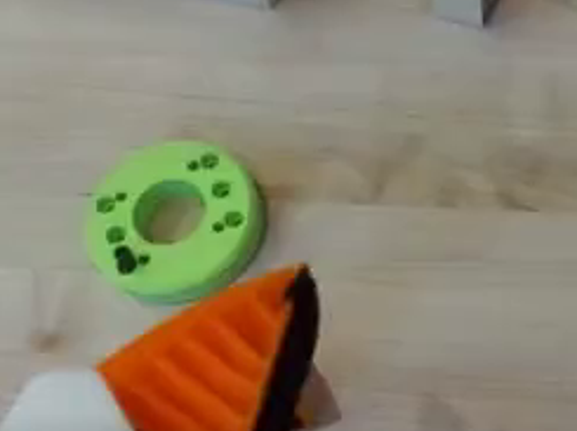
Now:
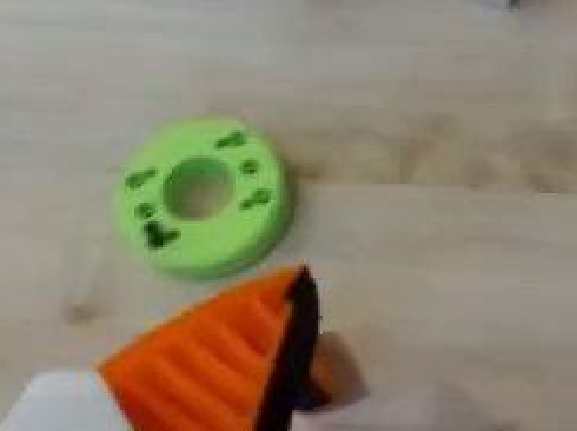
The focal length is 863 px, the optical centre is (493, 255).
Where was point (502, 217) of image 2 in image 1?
[477, 236]
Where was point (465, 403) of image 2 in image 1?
[442, 423]
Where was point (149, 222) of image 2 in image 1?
[120, 246]
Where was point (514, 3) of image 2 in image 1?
[487, 22]
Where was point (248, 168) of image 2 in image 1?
[220, 190]
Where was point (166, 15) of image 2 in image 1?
[136, 37]
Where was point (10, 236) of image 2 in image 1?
out of view
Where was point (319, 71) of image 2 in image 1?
[291, 92]
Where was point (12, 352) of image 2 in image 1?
out of view
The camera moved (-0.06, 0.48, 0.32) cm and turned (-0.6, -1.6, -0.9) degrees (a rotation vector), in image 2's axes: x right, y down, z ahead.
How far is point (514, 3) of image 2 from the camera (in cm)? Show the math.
In image 1: (487, 22)
Lens distortion: small
With the camera's turn undone = (487, 22) rotated by (0.6, 1.6, 0.9) degrees = (515, 12)
Disparity in y = 12 − 3 = 9 px, too small to triangulate
Depth ≈ 50.6 cm
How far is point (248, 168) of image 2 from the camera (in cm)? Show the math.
In image 1: (220, 190)
Lens distortion: small
With the camera's turn undone = (220, 190) rotated by (0.6, 1.6, 0.9) degrees = (247, 177)
Disparity in y = 177 − 168 = 9 px, too small to triangulate
Depth ≈ 45.6 cm
